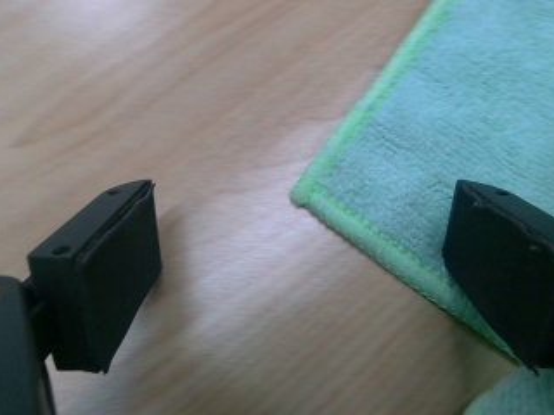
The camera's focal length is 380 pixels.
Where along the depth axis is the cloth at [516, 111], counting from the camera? 11.8 centimeters
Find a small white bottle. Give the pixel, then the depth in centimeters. small white bottle not found
